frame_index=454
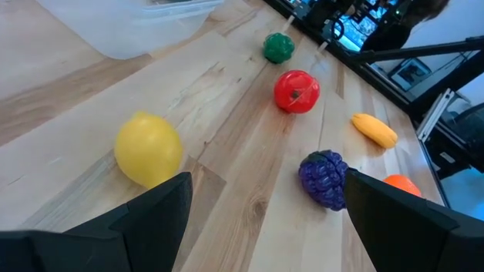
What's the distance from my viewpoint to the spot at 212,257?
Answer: 172mm
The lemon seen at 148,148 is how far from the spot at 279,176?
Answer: 147mm
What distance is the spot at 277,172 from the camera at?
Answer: 261mm
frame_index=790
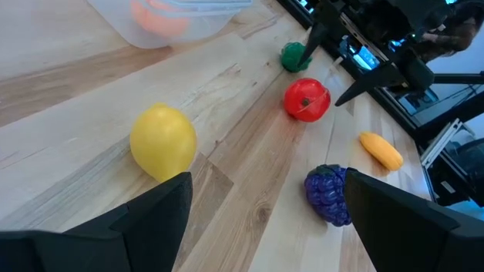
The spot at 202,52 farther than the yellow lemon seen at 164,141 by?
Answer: 151mm
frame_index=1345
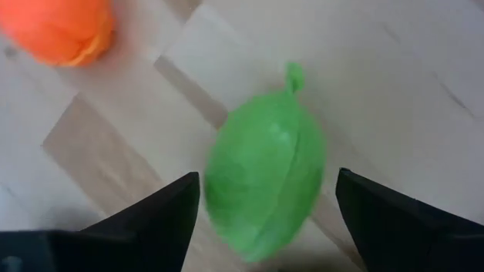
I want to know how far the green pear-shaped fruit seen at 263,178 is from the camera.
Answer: 92mm
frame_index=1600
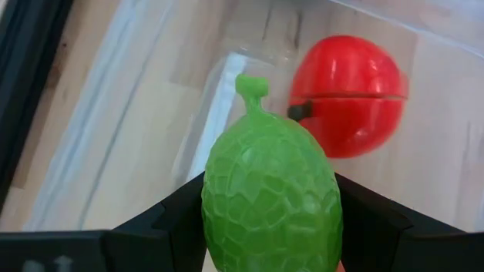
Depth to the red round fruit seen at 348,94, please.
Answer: 107mm
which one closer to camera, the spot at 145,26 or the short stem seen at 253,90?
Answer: the short stem seen at 253,90
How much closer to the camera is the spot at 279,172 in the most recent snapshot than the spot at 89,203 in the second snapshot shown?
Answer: 77mm
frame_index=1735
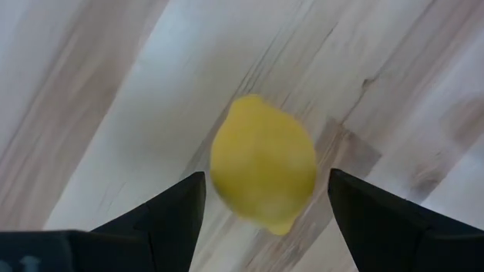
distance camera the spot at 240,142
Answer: 95mm
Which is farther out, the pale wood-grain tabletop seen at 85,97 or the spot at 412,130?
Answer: the spot at 412,130
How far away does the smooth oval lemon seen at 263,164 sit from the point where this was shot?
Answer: 92mm
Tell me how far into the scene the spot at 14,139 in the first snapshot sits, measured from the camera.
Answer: 154mm
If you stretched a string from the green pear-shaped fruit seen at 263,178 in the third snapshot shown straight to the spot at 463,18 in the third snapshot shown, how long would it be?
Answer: 112mm
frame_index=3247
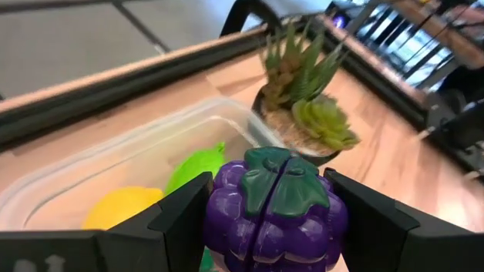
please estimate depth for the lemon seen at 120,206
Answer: 151mm
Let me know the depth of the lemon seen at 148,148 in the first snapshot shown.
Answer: 155mm
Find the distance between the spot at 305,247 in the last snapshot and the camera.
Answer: 67mm
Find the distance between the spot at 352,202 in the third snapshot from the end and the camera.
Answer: 77mm
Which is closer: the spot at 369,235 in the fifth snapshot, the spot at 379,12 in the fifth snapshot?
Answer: the spot at 369,235 in the fifth snapshot
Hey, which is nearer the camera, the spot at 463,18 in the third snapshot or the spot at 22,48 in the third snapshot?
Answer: the spot at 463,18 in the third snapshot
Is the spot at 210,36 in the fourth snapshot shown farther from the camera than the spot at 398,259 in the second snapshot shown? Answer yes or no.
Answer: yes
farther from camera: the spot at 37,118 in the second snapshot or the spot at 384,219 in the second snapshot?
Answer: the spot at 37,118 in the second snapshot
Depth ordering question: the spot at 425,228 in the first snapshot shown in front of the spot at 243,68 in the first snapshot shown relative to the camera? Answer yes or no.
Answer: yes
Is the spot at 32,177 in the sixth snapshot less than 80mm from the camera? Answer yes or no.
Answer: no
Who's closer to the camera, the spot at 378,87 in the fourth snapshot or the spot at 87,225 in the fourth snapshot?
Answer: the spot at 378,87 in the fourth snapshot
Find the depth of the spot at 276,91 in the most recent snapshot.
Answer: 233mm
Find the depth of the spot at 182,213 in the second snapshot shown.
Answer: 95mm
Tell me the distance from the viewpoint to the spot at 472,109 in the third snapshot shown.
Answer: 112mm
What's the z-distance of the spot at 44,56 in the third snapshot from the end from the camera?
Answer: 152mm
